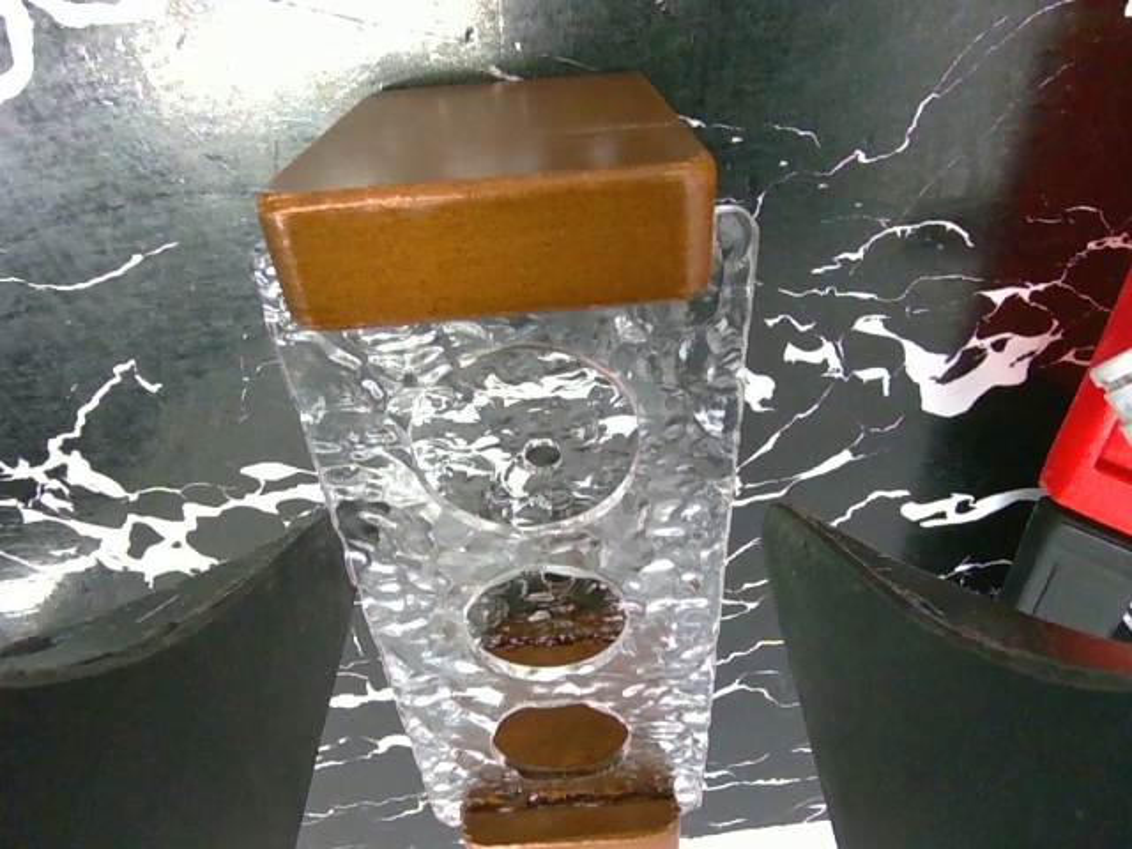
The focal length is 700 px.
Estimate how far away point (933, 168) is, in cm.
16.3
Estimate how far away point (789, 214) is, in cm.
16.8
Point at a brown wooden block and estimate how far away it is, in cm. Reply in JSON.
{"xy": [536, 195], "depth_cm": 8.6}
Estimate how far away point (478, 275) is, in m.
0.092
